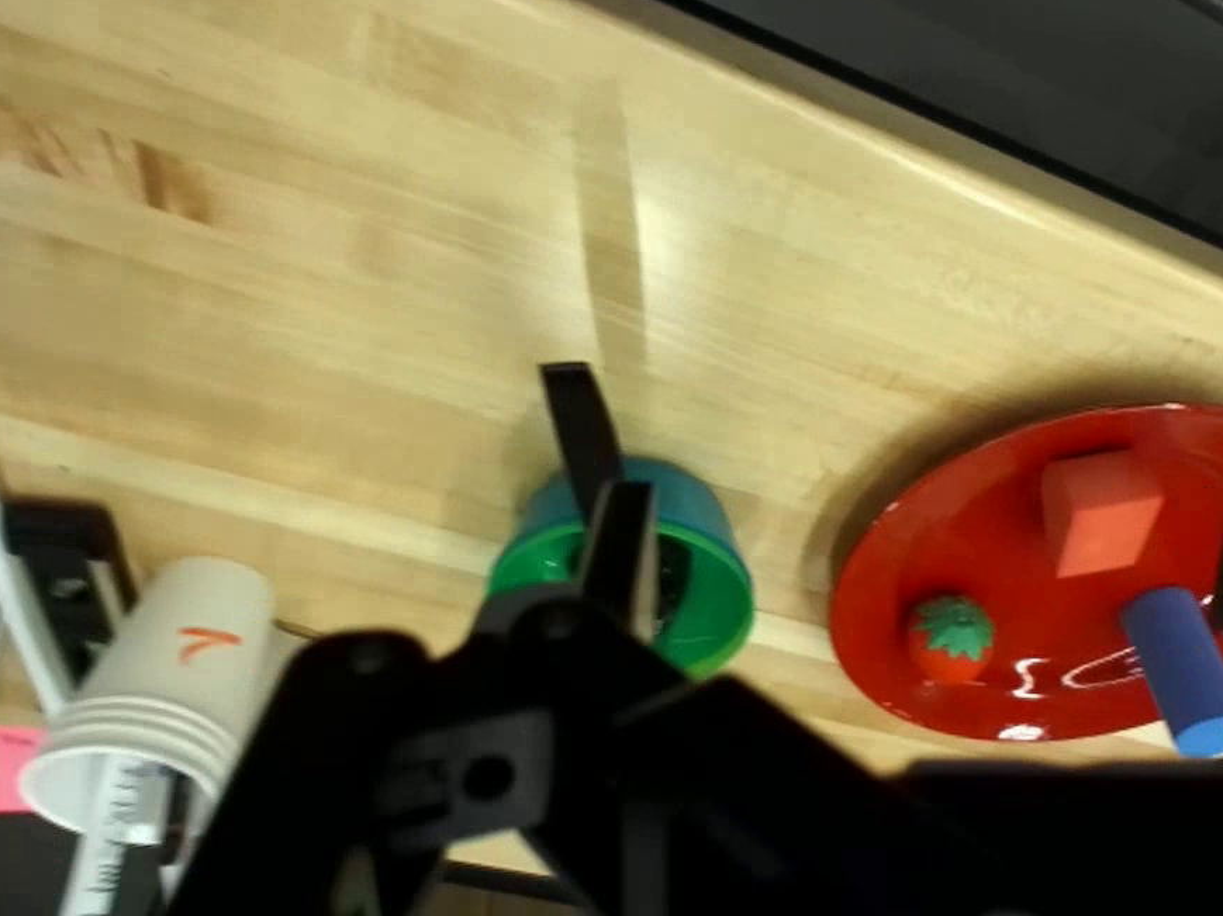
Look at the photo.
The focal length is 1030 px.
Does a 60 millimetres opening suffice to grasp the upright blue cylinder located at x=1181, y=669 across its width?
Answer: yes
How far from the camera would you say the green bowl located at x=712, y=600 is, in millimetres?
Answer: It's about 477 millimetres away.
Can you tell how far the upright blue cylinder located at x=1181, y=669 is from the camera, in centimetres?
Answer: I'd estimate 50.1 centimetres.
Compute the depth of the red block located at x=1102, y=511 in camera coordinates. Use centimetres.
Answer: 43.6 centimetres.
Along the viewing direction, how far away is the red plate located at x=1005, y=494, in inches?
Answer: About 19.0 inches.
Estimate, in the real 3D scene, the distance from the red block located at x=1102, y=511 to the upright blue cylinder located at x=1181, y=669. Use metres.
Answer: I'd say 0.122 metres.
